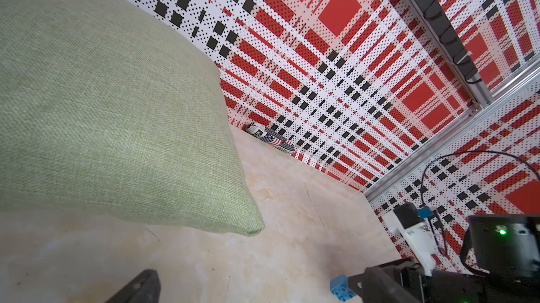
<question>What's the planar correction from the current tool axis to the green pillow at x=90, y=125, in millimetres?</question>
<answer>The alignment correction needed for the green pillow at x=90, y=125 in the end effector's frame is 127 millimetres left and 37 millimetres up.</answer>
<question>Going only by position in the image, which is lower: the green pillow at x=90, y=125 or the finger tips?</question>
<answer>In the image, the finger tips appear lower than the green pillow at x=90, y=125.</answer>
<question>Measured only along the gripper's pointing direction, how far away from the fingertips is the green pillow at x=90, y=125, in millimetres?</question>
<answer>The approach-axis offset between the TCP and the green pillow at x=90, y=125 is 92 millimetres.</answer>
